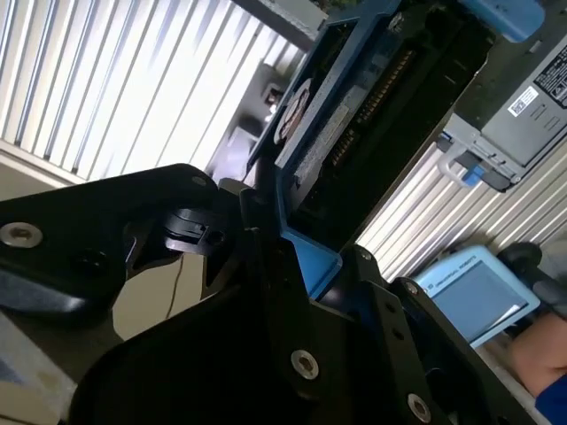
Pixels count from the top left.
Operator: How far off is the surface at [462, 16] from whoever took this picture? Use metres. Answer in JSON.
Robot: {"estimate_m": 0.094}
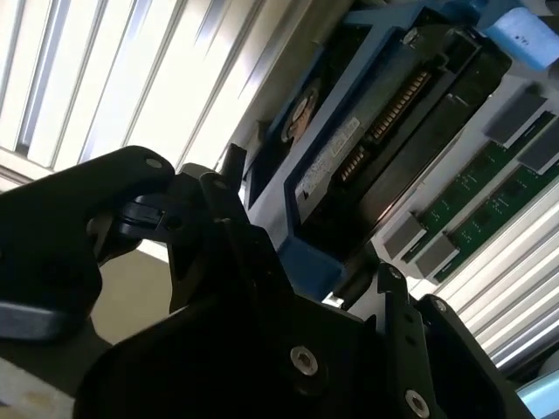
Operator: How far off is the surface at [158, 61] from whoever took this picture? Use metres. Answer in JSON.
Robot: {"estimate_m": 0.219}
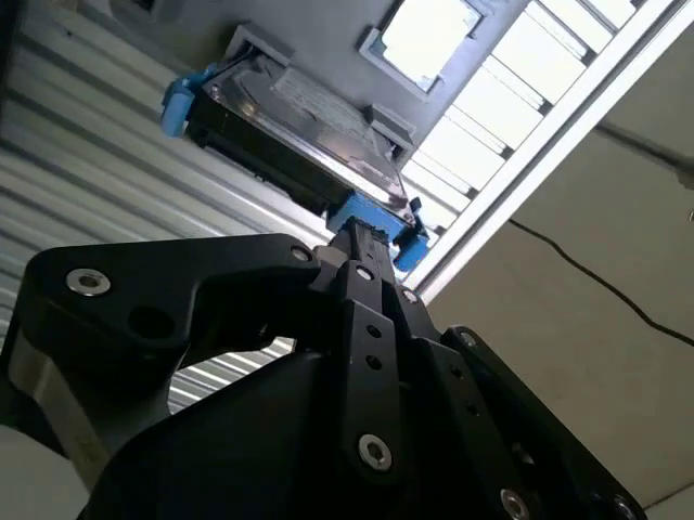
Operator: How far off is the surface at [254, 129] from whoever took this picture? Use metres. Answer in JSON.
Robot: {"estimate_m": 0.161}
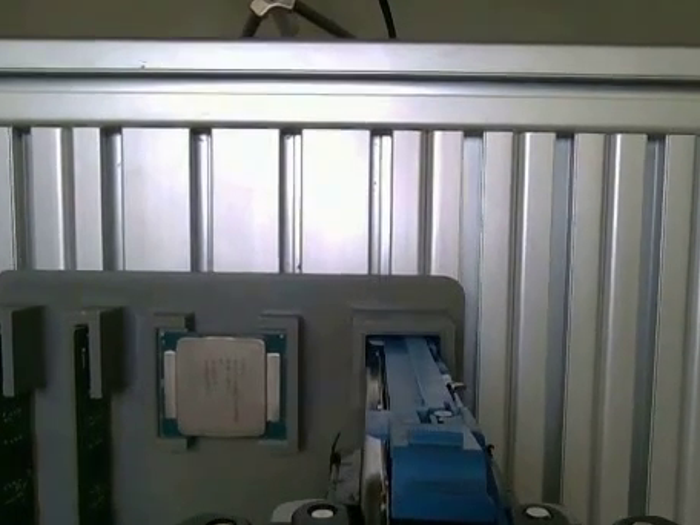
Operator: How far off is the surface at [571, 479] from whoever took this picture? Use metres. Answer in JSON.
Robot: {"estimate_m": 0.267}
